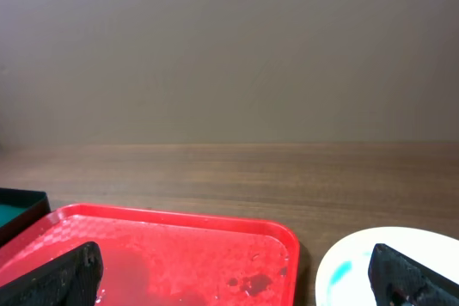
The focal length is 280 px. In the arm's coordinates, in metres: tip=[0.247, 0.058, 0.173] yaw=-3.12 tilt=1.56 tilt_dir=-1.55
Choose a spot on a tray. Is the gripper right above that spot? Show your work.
Tray: at (189, 261)
Where the gripper would land: below the image
Offset right in the image ≈ -0.079 m
Offset up in the image ≈ 0.178 m
Image right, in the arm's axes = (cos(yaw), sin(yaw)) = (cos(-3.12), sin(-3.12)) = (-1.000, -0.022)
Image up, in the arm's axes = (-sin(yaw), cos(yaw)) = (0.022, -1.000)
Move = offset right × image right + offset up × image up = -0.079 × (-1.000, -0.022) + 0.178 × (0.022, -1.000) = (0.083, -0.176) m
New position = tip + move = (0.247, 0.058) + (0.083, -0.176) = (0.330, -0.118) m
Distance to move = √(0.083² + (-0.176)²) = 0.195 m
Lined up (within 0.02 m)? 0.195 ≥ 0.02, so no
